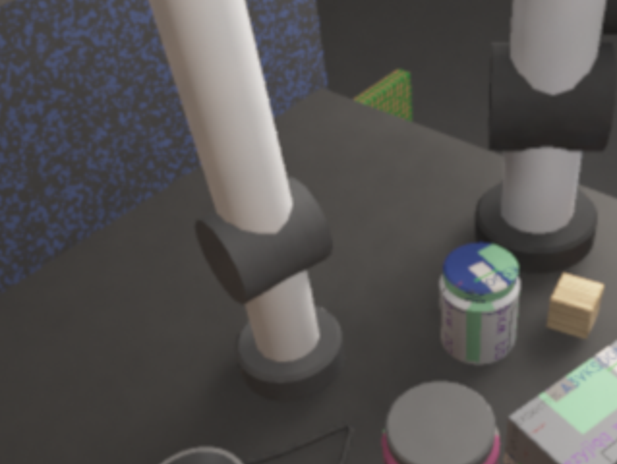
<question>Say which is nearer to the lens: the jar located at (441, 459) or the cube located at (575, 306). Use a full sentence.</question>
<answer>Of the jar located at (441, 459) and the cube located at (575, 306), nearest the camera position is the jar.</answer>
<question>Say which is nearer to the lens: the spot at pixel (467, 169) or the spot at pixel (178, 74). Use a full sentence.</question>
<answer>Of the spot at pixel (467, 169) and the spot at pixel (178, 74), nearest the camera position is the spot at pixel (178, 74).</answer>
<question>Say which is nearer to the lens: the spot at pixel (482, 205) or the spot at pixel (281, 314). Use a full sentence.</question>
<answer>Of the spot at pixel (482, 205) and the spot at pixel (281, 314), nearest the camera position is the spot at pixel (281, 314).</answer>
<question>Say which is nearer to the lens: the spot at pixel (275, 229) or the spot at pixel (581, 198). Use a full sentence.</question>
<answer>Of the spot at pixel (275, 229) and the spot at pixel (581, 198), nearest the camera position is the spot at pixel (275, 229).</answer>
